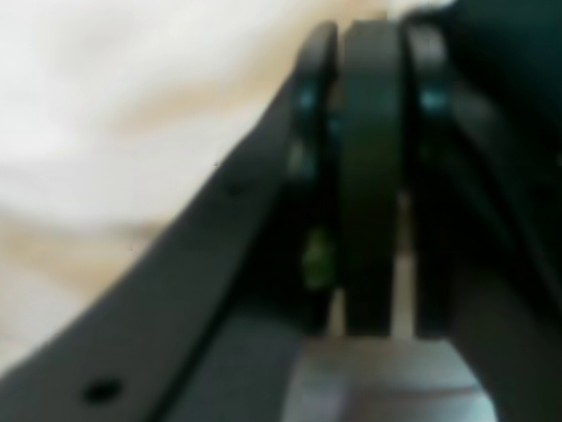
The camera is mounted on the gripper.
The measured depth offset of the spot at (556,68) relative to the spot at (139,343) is 0.059 metres.
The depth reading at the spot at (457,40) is 0.125 metres.
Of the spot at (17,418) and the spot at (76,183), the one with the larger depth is the spot at (76,183).
